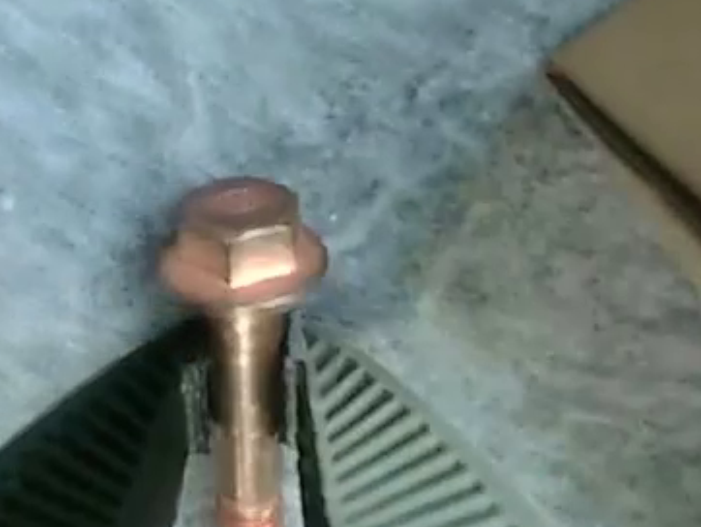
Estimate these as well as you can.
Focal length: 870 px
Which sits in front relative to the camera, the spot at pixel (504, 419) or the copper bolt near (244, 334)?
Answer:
the copper bolt near (244, 334)
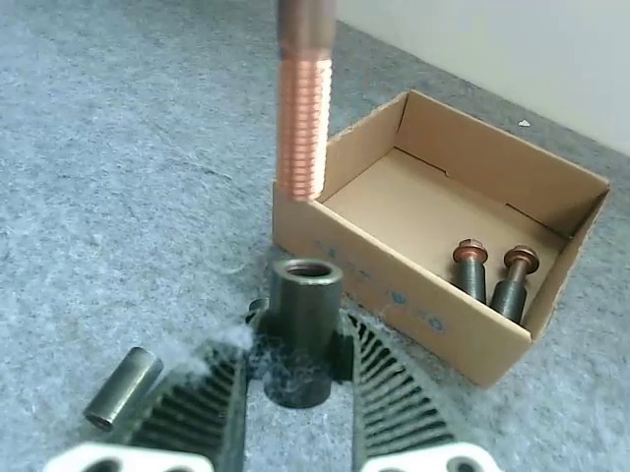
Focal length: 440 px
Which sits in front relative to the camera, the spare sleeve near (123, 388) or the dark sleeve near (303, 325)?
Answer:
the dark sleeve
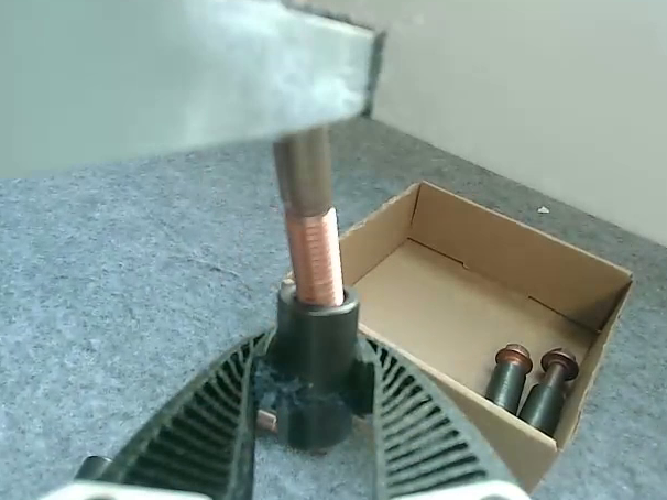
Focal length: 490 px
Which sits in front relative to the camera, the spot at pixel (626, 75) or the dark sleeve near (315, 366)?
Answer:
the dark sleeve near (315, 366)
